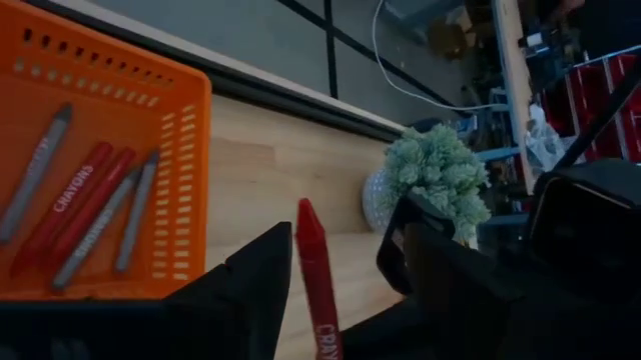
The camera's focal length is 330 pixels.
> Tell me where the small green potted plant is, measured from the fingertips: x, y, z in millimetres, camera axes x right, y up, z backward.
(109, 37, -240)
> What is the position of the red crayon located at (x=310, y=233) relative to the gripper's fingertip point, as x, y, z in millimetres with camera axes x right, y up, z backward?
(-13, 8, 35)
